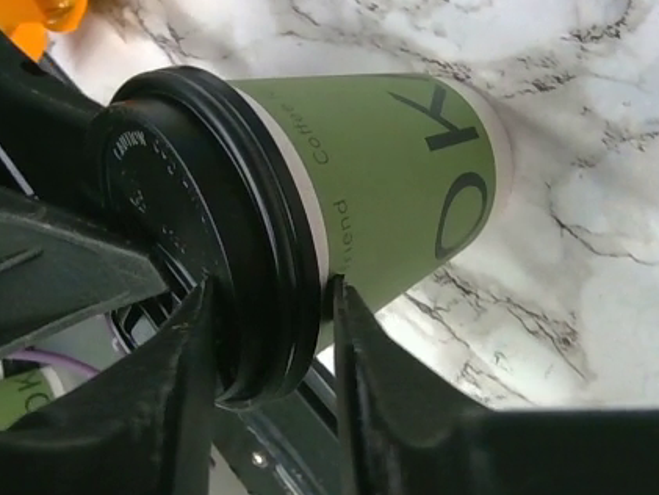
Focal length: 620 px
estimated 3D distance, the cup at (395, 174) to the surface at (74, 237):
0.085 meters
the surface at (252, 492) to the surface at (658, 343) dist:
0.311 meters
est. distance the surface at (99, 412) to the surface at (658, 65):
0.162 meters
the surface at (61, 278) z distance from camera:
0.165 meters
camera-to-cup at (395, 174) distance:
0.159 meters
